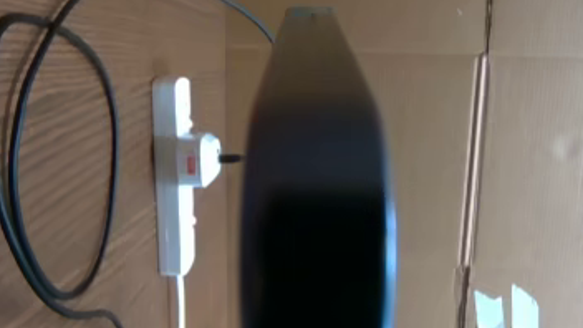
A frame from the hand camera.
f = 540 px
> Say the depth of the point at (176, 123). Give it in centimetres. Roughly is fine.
approximately 54 centimetres
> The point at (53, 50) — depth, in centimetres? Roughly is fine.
approximately 33 centimetres
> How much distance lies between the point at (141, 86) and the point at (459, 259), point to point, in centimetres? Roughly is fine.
approximately 70 centimetres
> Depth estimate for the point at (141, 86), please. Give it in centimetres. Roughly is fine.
approximately 49 centimetres
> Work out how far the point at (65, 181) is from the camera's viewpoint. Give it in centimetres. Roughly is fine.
approximately 35 centimetres
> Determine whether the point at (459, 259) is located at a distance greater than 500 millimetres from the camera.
yes
